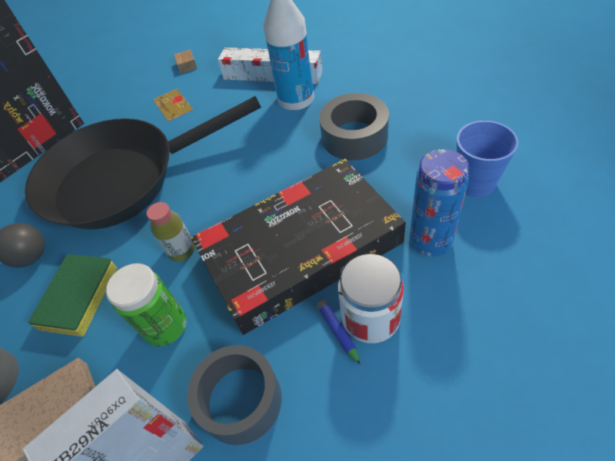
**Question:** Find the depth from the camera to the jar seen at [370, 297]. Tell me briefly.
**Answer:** Estimated at 49.1cm.

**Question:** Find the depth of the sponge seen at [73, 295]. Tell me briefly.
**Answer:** Estimated at 62.5cm.

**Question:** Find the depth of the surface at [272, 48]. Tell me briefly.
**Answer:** Estimated at 75.7cm.

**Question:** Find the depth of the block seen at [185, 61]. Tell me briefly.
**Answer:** Estimated at 94.7cm.

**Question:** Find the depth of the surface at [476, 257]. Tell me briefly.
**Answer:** Estimated at 61.8cm.

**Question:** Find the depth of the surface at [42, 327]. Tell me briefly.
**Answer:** Estimated at 61.2cm.

